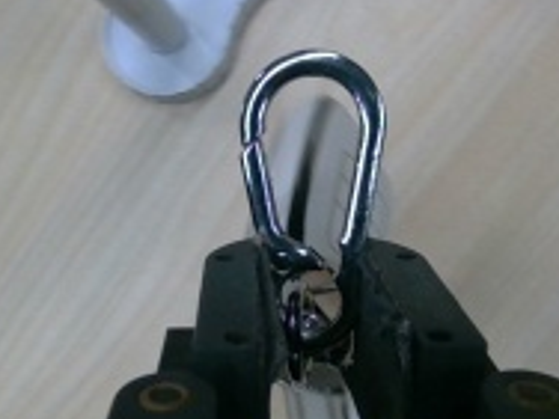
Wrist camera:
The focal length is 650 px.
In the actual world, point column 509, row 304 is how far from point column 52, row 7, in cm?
~25 cm
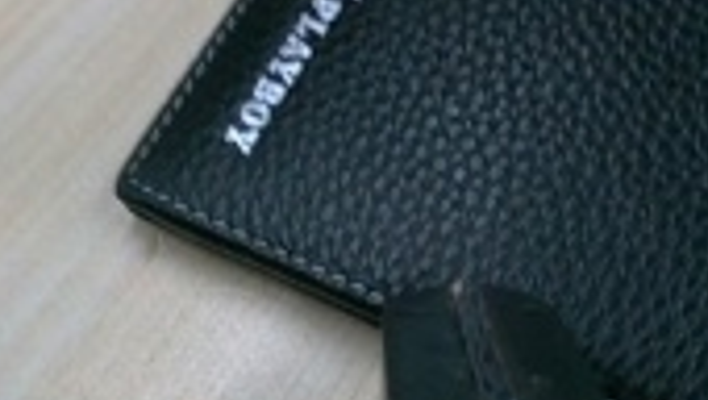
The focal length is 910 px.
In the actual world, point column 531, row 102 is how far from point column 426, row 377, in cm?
~6 cm
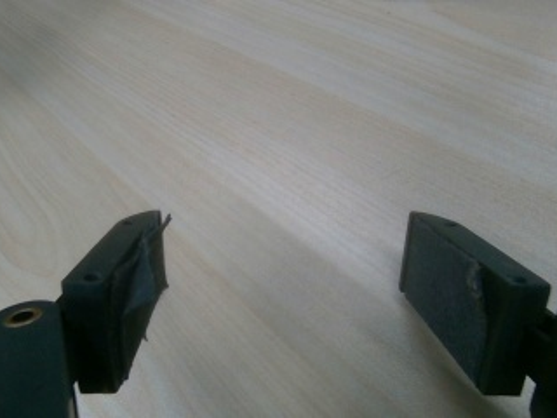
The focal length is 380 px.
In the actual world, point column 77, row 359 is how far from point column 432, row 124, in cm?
~13 cm
